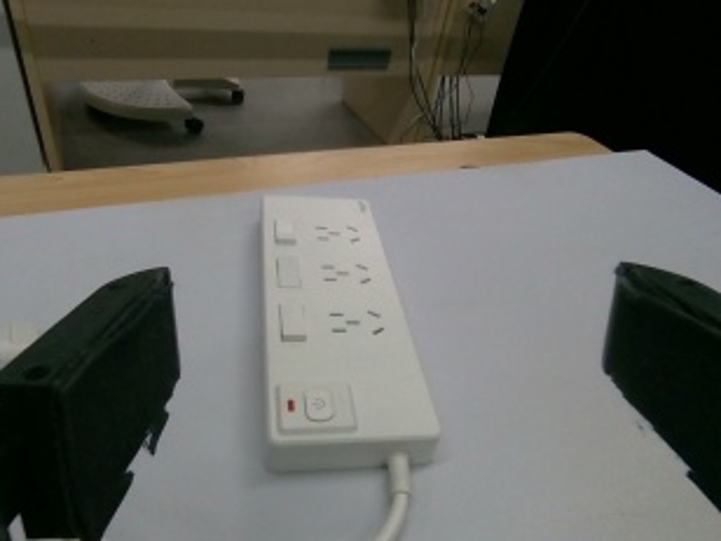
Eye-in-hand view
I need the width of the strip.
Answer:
I'd estimate 8.6 cm.
